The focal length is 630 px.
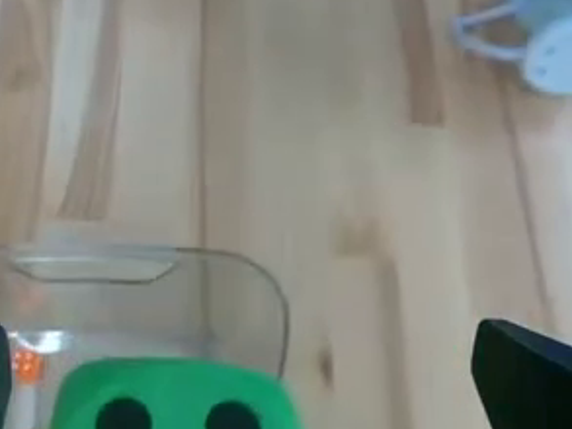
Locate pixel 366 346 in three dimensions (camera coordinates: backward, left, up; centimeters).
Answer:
(-37.9, -4.5, -7.7)

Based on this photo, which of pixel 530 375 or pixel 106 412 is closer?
pixel 530 375

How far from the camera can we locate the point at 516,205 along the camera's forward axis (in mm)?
440

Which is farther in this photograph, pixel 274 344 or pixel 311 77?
pixel 311 77

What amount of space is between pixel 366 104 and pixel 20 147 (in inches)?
9.10

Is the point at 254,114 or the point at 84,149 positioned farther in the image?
the point at 254,114

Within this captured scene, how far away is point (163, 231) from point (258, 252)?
2.35 inches

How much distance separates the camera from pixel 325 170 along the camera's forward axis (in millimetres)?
422

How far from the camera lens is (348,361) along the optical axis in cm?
37.2

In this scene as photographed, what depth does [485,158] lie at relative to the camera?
45.1cm

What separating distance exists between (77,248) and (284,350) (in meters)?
0.136

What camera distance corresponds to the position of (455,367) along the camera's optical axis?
384mm

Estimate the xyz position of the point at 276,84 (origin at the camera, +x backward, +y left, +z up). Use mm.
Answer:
(-443, 8, 88)

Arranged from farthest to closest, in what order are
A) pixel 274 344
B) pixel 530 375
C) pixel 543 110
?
pixel 543 110 → pixel 274 344 → pixel 530 375

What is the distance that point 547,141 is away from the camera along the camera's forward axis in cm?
46.7

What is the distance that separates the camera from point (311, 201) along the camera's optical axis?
1.348 ft

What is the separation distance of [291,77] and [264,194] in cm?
9.3

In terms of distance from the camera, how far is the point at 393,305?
0.393 meters

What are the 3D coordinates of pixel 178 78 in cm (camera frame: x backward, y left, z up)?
(-43.1, 7.3, 9.1)

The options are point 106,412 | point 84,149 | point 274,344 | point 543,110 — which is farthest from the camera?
point 543,110

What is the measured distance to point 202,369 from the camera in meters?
0.193

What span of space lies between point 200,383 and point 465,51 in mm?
373
